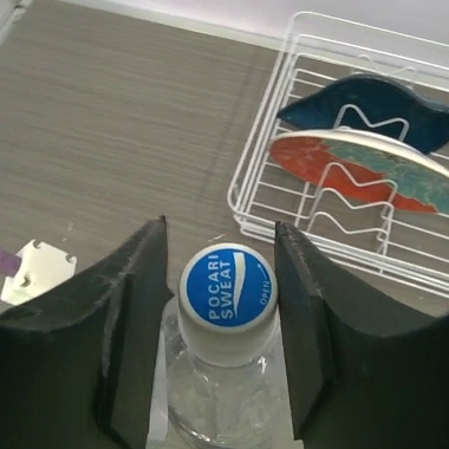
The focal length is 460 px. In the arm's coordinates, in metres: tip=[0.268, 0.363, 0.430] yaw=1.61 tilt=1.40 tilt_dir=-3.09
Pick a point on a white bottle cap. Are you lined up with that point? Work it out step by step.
White bottle cap: at (228, 284)
Where the gripper would land if lowered vertically: (235, 381)
Offset right in the picture ≈ 0.003 m
Offset up in the picture ≈ -0.020 m, after correcting for the viewing angle (in raw pixels, the point is above the landing spot)
Picture right, in the arm's axes = (cos(yaw), sin(yaw)) = (cos(1.61), sin(1.61)) = (-0.039, 0.999)
Picture up, in the arm's axes = (-sin(yaw), cos(yaw)) = (-0.999, -0.039)
Move = offset right · picture right + offset up · picture up = 0.003 · (-0.039, 0.999) + (-0.020) · (-0.999, -0.039) = (0.020, 0.004) m
Goal = tip + move = (0.268, 0.363) + (0.020, 0.004) = (0.288, 0.367) m
Length of the move = √(0.020² + 0.004²) = 0.02040 m
Lined up (within 0.02 m)? 0.02040 ≥ 0.02, so no
